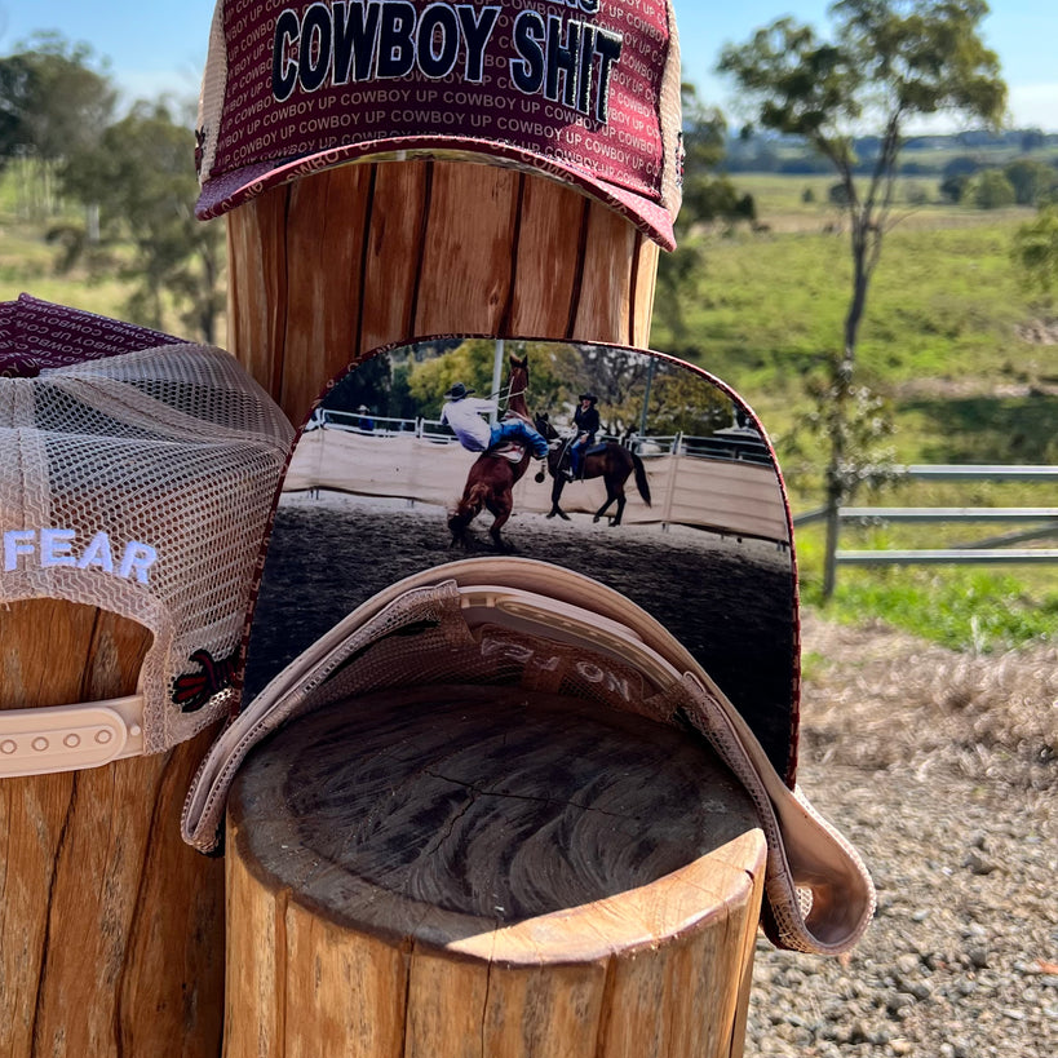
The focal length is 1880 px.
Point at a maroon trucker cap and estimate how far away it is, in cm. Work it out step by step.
Pixel: (443, 52)
Edges: (213, 43), (677, 63)
Size in the image = sqrt((677 - 213)^2 + (63 - 43)^2) = 464 px
Real size ≈ 18.0 cm
Depth = focal length * real size / size in the image = 1880 * 18.0 / 464 = 72.9 cm
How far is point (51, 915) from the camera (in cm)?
64.9
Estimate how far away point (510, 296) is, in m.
0.727
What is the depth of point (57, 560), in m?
0.608
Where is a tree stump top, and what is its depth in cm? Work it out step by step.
Pixel: (496, 823)
Edges: (230, 802), (764, 848)
Size in the image = sqrt((764 - 230)^2 + (848 - 802)^2) = 536 px
Real size ≈ 17.4 cm
Depth = focal length * real size / size in the image = 1880 * 17.4 / 536 = 61.0 cm
